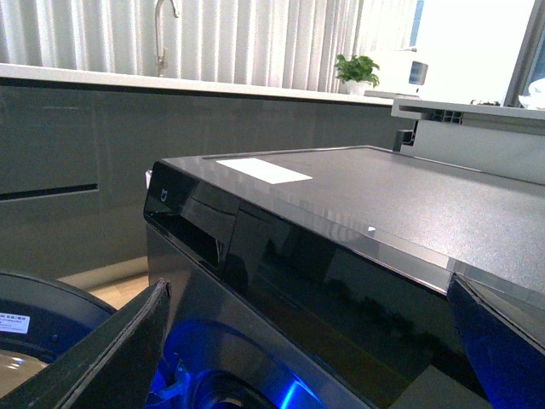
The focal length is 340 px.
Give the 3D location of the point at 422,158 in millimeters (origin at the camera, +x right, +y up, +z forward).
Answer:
(325, 109, 731)

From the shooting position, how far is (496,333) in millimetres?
80

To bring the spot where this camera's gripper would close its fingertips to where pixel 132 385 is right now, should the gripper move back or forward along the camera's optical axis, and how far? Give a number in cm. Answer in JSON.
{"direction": "back", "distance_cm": 2.1}

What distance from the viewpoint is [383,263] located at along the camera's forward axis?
0.228 m

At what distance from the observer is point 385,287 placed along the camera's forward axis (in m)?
0.225

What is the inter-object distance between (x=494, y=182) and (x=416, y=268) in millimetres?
426

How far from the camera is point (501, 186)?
52.5 cm

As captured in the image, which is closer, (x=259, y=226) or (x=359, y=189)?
(x=259, y=226)

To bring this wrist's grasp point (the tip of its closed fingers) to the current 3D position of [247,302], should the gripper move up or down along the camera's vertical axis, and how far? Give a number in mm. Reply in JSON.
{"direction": "down", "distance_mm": 74}

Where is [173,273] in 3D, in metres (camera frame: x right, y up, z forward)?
(-0.133, -0.088, 0.453)

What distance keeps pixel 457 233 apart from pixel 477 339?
25.0 centimetres

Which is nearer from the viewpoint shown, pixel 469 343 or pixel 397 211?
pixel 469 343

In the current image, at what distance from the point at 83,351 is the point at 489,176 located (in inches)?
26.74

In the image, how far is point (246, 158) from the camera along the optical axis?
21.37 inches

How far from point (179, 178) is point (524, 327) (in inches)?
15.89

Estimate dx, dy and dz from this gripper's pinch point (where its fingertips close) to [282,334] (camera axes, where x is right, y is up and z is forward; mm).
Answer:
(1, -96, 217)

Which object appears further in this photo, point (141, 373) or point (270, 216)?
point (270, 216)

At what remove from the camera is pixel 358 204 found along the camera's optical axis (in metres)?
0.366

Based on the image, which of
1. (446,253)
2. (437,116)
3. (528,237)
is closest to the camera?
(446,253)

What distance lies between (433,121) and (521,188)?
9.83 inches

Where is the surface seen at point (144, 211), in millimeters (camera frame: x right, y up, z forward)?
(-186, -5, 489)

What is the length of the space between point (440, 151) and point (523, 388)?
718 millimetres

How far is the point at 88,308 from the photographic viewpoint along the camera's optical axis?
470 millimetres

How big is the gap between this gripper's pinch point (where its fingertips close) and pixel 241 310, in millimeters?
277

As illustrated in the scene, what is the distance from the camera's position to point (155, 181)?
1.541ft

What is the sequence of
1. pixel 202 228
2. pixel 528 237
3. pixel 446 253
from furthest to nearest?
pixel 202 228, pixel 528 237, pixel 446 253

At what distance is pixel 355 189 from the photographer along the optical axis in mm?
427
